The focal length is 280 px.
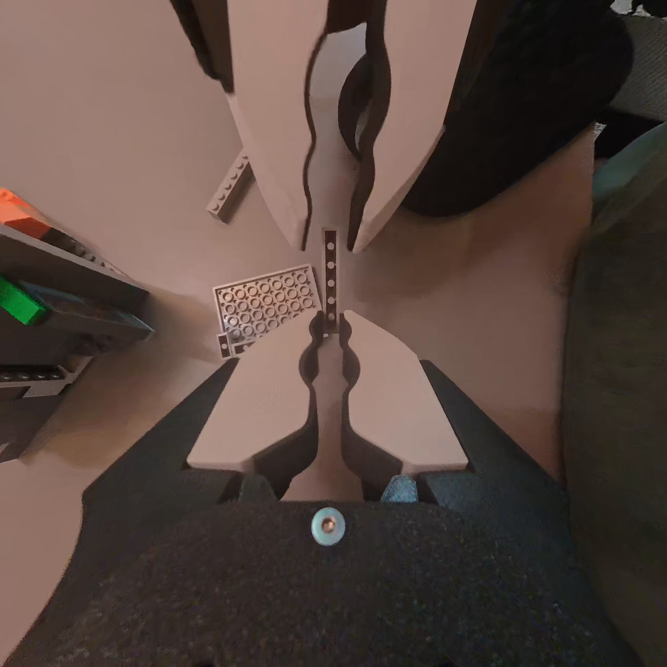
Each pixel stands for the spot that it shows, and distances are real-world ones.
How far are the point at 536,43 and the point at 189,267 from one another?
0.260 metres

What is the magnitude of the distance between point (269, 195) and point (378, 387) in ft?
0.266

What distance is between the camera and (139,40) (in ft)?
0.679

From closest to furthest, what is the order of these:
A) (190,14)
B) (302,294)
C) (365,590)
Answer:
(365,590)
(190,14)
(302,294)

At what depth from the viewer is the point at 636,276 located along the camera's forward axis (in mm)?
134

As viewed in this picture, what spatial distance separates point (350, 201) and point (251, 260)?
77 mm

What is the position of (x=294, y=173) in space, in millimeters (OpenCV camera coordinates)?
(-14, -56, 97)

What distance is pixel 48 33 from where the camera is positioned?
8.25 inches

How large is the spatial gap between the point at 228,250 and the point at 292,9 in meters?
0.130

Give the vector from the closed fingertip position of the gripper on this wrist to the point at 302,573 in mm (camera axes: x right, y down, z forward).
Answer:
(-4, 46, -100)

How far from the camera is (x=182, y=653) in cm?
3.6

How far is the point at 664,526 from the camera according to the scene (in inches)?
4.35

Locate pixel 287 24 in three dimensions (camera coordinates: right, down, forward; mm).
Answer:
(-12, -83, 75)

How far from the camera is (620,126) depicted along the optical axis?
0.250 m

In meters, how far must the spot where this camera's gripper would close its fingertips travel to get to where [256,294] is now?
0.064

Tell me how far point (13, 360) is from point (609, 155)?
506mm

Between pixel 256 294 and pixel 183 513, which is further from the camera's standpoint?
pixel 256 294

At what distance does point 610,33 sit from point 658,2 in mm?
203

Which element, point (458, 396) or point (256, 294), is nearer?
point (458, 396)

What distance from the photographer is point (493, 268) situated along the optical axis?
17.9 centimetres

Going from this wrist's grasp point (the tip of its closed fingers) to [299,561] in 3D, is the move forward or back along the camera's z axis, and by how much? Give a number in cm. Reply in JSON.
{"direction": "back", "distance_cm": 9.9}

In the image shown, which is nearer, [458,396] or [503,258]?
[458,396]

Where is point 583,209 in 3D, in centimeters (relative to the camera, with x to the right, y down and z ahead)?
(16.2, -8.0, 18.1)

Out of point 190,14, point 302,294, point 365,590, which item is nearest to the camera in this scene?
point 365,590

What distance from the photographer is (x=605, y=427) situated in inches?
5.13

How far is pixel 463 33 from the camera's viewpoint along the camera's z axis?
82 millimetres

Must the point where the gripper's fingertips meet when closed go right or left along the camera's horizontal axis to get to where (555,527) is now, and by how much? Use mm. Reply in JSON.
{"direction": "right", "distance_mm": 44}
